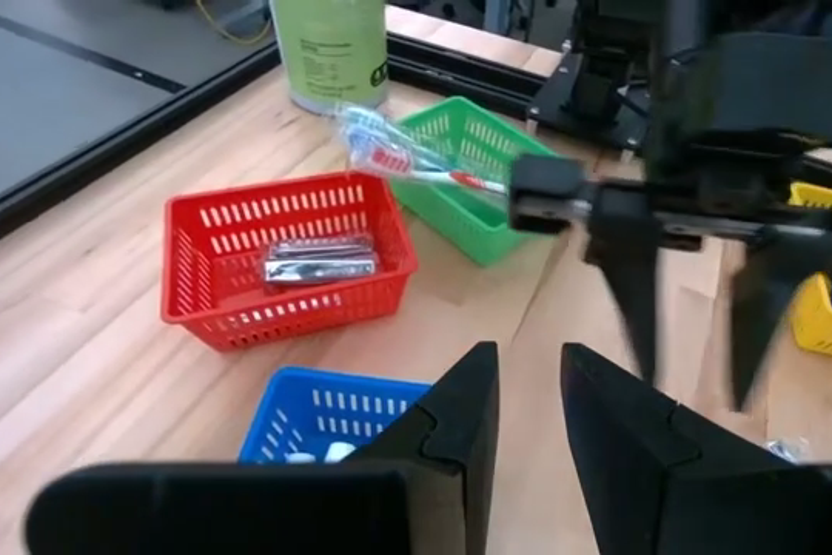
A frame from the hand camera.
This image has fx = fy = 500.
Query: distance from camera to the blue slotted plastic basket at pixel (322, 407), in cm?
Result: roughly 28.4 centimeters
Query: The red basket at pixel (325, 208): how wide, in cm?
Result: roughly 15.2 centimeters
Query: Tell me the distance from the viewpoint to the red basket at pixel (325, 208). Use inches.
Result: roughly 15.4 inches
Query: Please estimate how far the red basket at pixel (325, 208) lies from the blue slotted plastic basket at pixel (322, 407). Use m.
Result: roughly 0.171 meters
